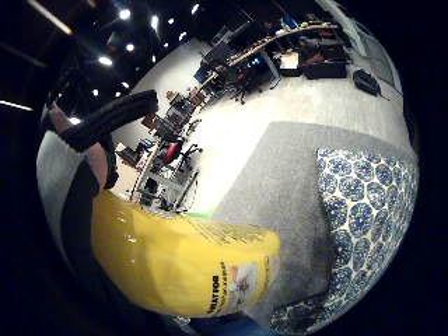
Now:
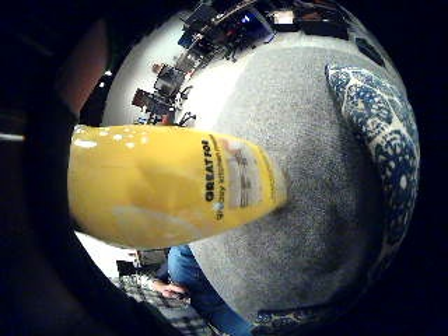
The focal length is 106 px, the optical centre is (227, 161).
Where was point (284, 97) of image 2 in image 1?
[288, 167]
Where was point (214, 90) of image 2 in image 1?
[222, 128]
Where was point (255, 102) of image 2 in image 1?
[270, 167]
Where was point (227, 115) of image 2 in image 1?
[250, 171]
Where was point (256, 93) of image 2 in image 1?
[271, 160]
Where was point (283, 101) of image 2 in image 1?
[287, 169]
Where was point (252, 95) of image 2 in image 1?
[268, 161]
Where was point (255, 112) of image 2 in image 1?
[270, 174]
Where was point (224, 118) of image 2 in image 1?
[248, 173]
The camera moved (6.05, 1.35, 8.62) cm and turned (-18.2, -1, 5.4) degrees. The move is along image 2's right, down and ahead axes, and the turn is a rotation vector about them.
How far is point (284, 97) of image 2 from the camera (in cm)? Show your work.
Match in image 1: (288, 167)
Lens distortion: too large to triangulate
Depth: about 10.4 cm
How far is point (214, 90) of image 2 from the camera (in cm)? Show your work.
Match in image 1: (222, 128)
Lens distortion: too large to triangulate
Depth: about 137.7 cm
